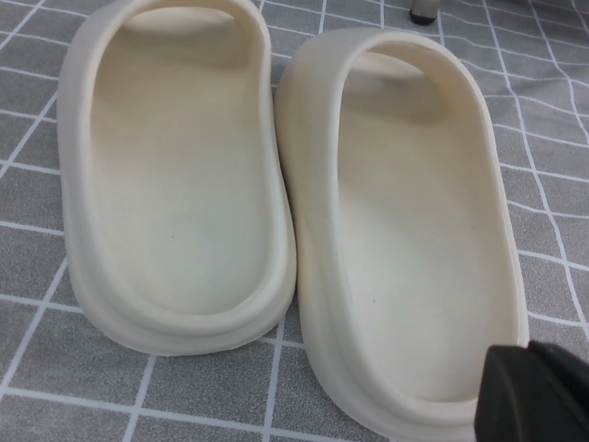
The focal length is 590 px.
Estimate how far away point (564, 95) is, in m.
0.44
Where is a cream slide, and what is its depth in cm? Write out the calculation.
Pixel: (413, 238)
Opposite edges: (298, 249), (510, 222)
Span in pixels = √((510 − 298)² + (249 − 222)²) = 214 px
Actual span ≈ 9.4 cm
Distance from the camera = focal length × actual span / span in pixels = 590 × 9.4 / 214 = 25.9 cm
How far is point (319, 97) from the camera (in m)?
0.27
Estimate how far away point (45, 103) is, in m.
0.33
